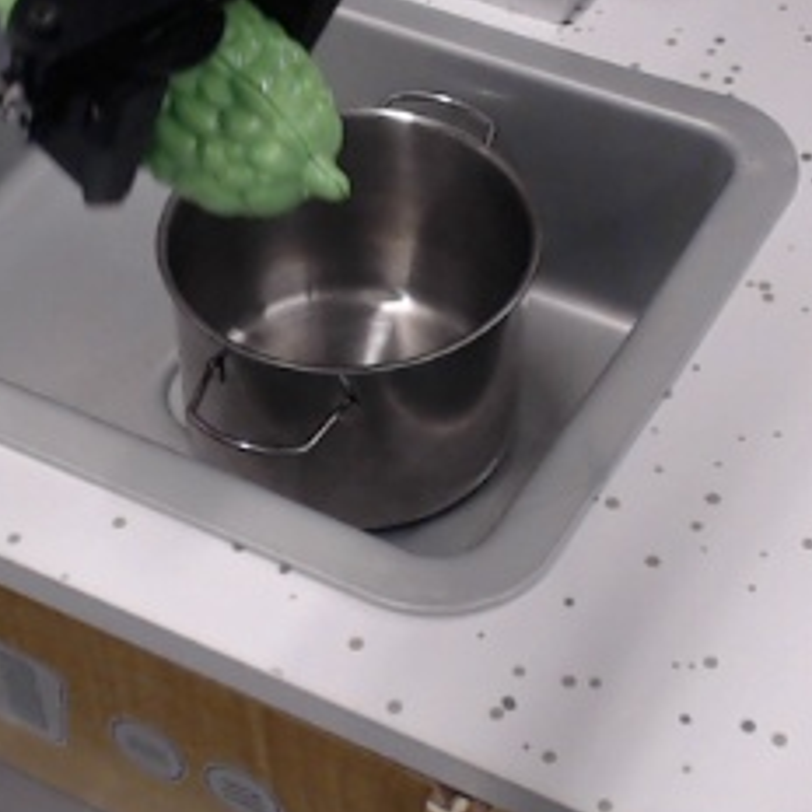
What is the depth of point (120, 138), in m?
0.418
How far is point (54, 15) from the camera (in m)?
0.390
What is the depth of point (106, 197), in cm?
44.2
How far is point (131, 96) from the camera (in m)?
0.407
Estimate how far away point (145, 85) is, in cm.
40.9
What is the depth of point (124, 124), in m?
0.414
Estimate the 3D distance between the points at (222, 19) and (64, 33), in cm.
9.1
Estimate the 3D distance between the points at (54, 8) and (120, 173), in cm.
5.3
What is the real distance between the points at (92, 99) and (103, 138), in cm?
1.0
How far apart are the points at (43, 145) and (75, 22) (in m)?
0.063
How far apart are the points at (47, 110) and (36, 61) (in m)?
0.019
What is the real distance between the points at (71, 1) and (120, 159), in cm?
4.4
